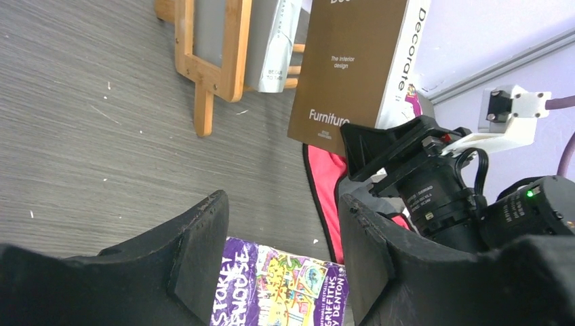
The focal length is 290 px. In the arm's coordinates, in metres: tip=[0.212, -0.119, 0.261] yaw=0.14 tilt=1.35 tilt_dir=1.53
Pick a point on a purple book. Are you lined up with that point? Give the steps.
Purple book: at (282, 288)
Spot straight below the gripper: (148, 251)
Gap right in the picture ≈ 0.137 m
Gap up in the picture ≈ -0.038 m
Picture right, in the arm's axes = (cos(yaw), sin(yaw)) = (cos(0.14), sin(0.14)) = (0.990, 0.140)
Picture up, in the arm's axes = (-sin(yaw), cos(yaw)) = (-0.140, 0.990)
Move = gap right × picture right + gap up × picture up = 0.137 × (0.990, 0.140) + (-0.038) × (-0.140, 0.990) = (0.141, -0.018) m
Target = tip + move = (0.212, -0.119) + (0.141, -0.018) = (0.353, -0.137) m
Length of the move = √(0.141² + (-0.018)²) = 0.142 m
Lined up (within 0.02 m)? 0.142 ≥ 0.02, so no
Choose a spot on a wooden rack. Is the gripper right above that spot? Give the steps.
Wooden rack: at (218, 81)
Spot straight below the gripper: (148, 251)
Gap right in the picture ≈ 0.019 m
Gap up in the picture ≈ 0.183 m
Picture right, in the arm's axes = (cos(yaw), sin(yaw)) = (cos(0.14), sin(0.14)) = (0.990, 0.140)
Picture up, in the arm's axes = (-sin(yaw), cos(yaw)) = (-0.140, 0.990)
Move = gap right × picture right + gap up × picture up = 0.019 × (0.990, 0.140) + 0.183 × (-0.140, 0.990) = (-0.007, 0.184) m
Target = tip + move = (0.212, -0.119) + (-0.007, 0.184) = (0.205, 0.065) m
Length of the move = √((-0.007)² + 0.184²) = 0.184 m
Lined up (within 0.02 m)? 0.184 ≥ 0.02, so no
